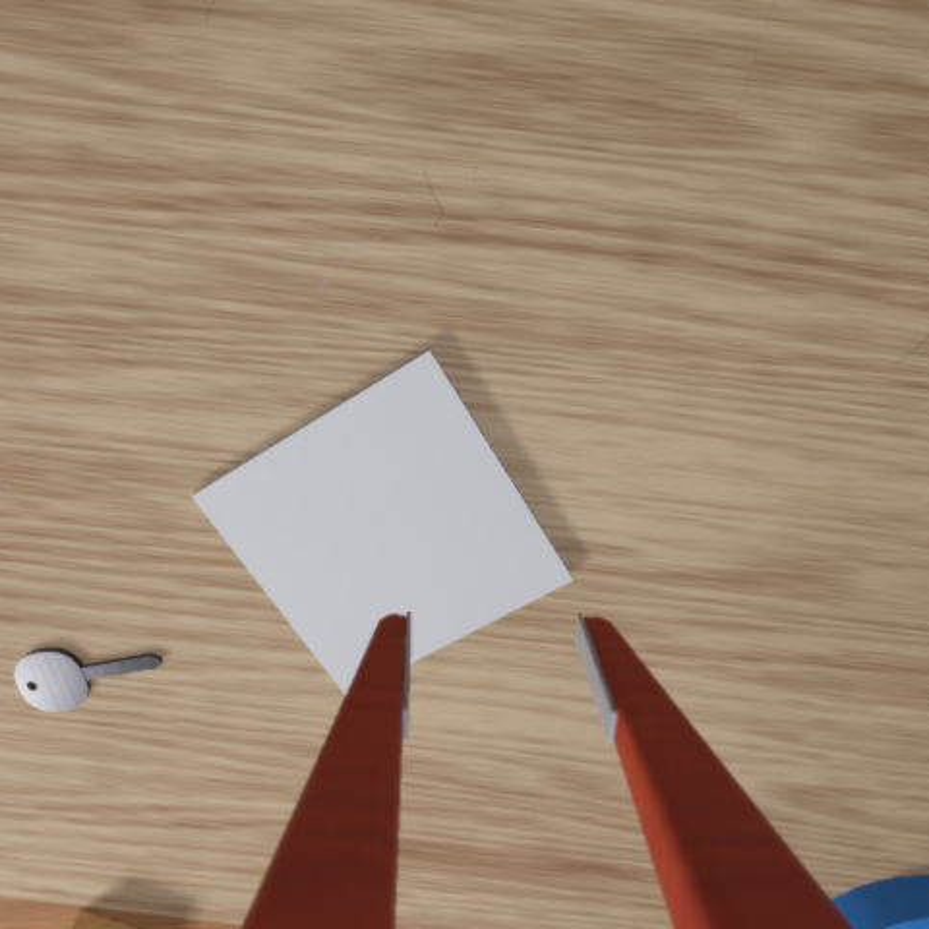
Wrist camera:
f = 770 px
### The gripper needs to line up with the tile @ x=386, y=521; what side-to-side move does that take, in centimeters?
To be in line with the tile @ x=386, y=521, the fingertips should slide 2.1 centimeters left.

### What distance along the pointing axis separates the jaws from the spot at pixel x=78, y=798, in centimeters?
Looking down the gripper's axis, the fingertips are behind the spot at pixel x=78, y=798 by 12.6 centimeters.

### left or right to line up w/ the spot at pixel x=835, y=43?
In the photo, the spot at pixel x=835, y=43 is found to the right of the gripper.

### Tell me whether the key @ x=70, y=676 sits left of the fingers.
yes

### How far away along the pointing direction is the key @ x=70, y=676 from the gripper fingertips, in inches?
Counting only the direction the gripper points, the key @ x=70, y=676 is ahead of the jaw tips by 4.8 inches.

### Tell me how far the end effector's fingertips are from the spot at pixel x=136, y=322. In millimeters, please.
The spot at pixel x=136, y=322 is located 157 millimeters from the end effector's fingertips.

